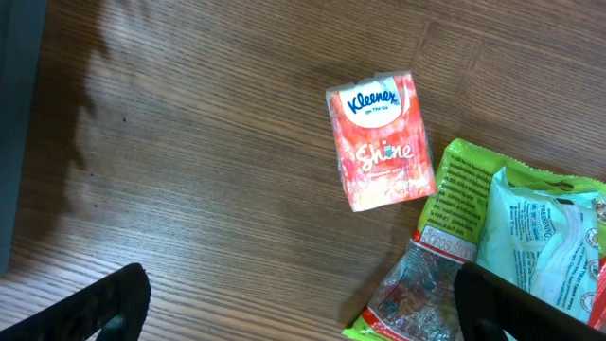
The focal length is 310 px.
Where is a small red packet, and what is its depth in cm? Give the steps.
Position in the image: (385, 170)
Endpoints: (366, 80), (394, 201)
Apparent size = √((394 - 366)² + (201 - 80)²) = 124 px
Physical size ≈ 7.3 cm
Distance = focal length × physical size / apparent size = 310 × 7.3 / 124 = 18.2 cm
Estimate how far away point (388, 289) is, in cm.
22.6
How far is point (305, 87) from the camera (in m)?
0.201
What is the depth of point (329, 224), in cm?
22.3
